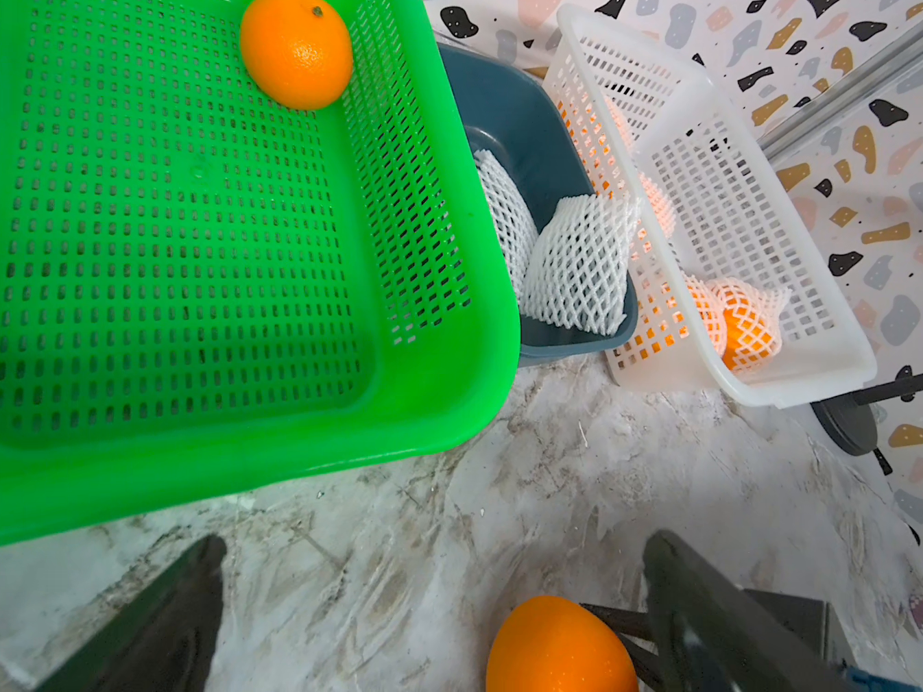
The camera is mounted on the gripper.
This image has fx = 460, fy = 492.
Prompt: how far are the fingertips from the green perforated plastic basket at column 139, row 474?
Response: approximately 0.101 meters

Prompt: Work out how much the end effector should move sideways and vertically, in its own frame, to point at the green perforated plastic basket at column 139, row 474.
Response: 0.089 meters left; 0.021 meters down

